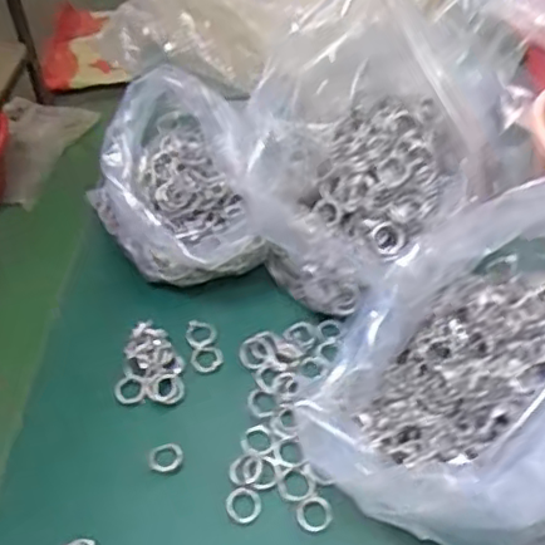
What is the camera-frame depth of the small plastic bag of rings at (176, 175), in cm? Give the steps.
Edges: (174, 67), (174, 285)
Physical span across the line of sight ≈ 16.8 cm
Span in the image = 285 - 67 = 218 px
Focal length ≈ 740 px
Distance = focal length × physical span / span in the image = 740 × 16.8 / 218 = 57.0 cm
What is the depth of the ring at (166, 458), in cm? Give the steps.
Edges: (147, 458), (184, 458)
Physical span across the line of sight ≈ 2.4 cm
Span in the image = 184 - 147 = 37 px
Distance = focal length × physical span / span in the image = 740 × 2.4 / 37 = 48.0 cm
